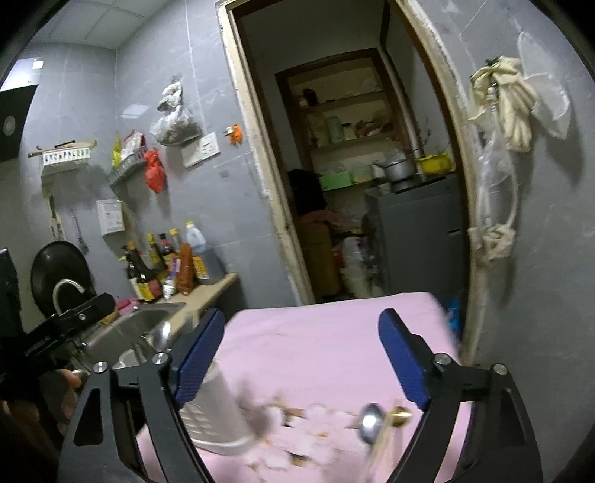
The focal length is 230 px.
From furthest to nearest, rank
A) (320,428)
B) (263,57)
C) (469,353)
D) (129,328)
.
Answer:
(263,57) → (469,353) → (129,328) → (320,428)

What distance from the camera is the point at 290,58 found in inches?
60.09

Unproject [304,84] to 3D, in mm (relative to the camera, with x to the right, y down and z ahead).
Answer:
(49, -1533, 1704)

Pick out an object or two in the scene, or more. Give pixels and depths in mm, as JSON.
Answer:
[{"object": "spoon", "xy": [370, 424], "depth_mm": 201}, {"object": "holder", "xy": [219, 412], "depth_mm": 191}]

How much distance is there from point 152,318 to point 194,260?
0.30 metres

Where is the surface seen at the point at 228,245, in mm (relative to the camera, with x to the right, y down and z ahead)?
(-276, -22, 862)

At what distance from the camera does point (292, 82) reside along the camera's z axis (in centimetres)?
169.1

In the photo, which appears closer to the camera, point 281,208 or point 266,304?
point 281,208

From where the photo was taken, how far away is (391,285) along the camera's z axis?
1138 millimetres

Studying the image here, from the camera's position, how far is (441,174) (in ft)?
3.23

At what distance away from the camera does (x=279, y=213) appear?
785mm

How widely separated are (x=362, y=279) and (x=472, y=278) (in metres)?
1.04

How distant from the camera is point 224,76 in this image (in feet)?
2.08

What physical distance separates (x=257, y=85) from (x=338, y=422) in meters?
1.02

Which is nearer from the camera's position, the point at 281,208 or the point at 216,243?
the point at 281,208

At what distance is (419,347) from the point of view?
0.238ft

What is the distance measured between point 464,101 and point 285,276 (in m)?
0.91

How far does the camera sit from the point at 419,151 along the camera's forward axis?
151.8 cm
